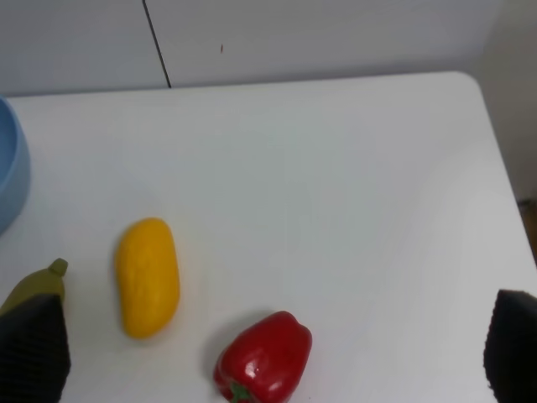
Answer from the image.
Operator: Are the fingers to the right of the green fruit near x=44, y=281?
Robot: Yep
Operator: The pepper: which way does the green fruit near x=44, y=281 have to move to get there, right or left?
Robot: Right
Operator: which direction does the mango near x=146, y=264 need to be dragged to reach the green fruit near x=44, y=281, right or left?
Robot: Left
